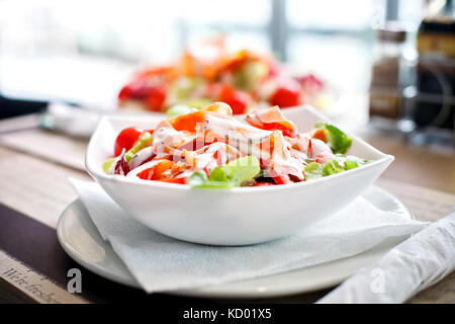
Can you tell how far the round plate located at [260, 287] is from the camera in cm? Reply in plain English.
It's roughly 57.2 centimeters from the lens.

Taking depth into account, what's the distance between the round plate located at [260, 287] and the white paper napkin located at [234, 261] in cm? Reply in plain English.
Roughly 3.9 centimeters in a straight line.

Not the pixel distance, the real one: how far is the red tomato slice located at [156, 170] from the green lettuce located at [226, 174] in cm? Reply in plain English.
Approximately 6.5 centimeters.

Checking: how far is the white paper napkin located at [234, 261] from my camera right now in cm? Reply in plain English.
Depth: 60.4 centimeters.

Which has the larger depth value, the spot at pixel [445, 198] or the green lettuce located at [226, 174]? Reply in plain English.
I'd go with the spot at pixel [445, 198].

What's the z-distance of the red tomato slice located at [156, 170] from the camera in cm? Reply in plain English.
That's 62.7 centimeters.

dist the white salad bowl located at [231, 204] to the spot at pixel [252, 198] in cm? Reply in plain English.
Roughly 1.5 centimeters in a straight line.

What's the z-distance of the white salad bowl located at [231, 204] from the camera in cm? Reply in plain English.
The depth is 57.4 centimeters.

